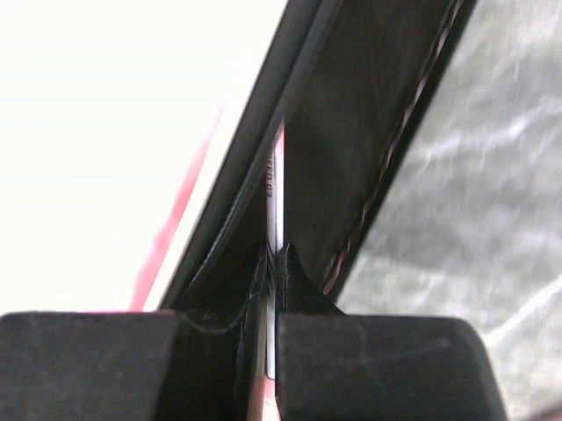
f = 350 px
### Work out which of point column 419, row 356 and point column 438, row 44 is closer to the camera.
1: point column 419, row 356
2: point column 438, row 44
1

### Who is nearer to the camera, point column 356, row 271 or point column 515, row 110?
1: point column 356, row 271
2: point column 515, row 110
2

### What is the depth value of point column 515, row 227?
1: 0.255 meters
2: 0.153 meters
2

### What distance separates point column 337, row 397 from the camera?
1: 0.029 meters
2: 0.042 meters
1

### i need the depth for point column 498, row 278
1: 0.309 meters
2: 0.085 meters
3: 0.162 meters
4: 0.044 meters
3

